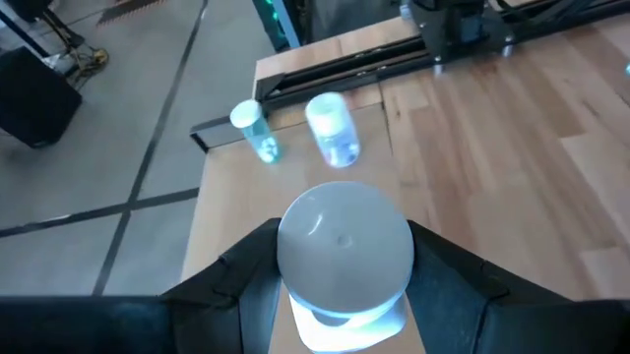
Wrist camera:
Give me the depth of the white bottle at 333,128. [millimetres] 252 mm
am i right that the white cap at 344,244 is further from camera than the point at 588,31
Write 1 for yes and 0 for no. 0
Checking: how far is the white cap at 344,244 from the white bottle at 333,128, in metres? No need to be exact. 0.17 m
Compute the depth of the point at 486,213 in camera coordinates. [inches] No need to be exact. 15 in
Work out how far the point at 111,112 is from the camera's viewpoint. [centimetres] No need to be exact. 260 cm
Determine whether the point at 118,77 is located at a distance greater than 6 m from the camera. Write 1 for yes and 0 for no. 0
